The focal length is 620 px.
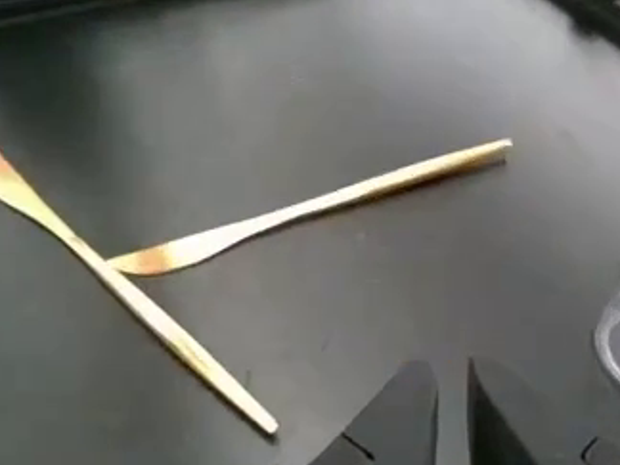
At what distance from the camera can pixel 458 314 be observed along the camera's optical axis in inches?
11.02

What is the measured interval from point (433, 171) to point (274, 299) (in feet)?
0.39

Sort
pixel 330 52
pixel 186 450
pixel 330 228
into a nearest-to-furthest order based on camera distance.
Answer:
pixel 186 450, pixel 330 228, pixel 330 52

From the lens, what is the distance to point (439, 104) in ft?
1.29

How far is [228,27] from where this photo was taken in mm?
449

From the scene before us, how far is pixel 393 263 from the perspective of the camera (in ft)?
0.99

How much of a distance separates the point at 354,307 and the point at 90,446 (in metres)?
0.12

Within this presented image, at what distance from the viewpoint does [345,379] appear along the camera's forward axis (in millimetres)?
257

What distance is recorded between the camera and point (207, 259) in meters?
0.30

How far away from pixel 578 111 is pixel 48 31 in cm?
34.9

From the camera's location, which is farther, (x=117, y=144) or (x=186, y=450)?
(x=117, y=144)

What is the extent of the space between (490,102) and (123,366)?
27.2 centimetres

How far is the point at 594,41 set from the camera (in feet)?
1.48

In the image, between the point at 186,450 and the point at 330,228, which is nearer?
the point at 186,450

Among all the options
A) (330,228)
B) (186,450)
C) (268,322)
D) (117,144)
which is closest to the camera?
(186,450)

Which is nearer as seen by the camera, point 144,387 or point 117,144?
point 144,387

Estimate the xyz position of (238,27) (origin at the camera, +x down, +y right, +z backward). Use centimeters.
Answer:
(-14.0, -4.8, -45.0)

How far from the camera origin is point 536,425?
0.241 feet

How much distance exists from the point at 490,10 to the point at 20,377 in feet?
1.33

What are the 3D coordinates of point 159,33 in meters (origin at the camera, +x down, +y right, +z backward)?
(-0.132, -0.098, -0.442)

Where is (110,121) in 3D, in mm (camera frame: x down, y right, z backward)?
(-62, -112, -375)

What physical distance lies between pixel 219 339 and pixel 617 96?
12.24 inches

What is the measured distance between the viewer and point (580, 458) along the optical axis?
6.4 cm
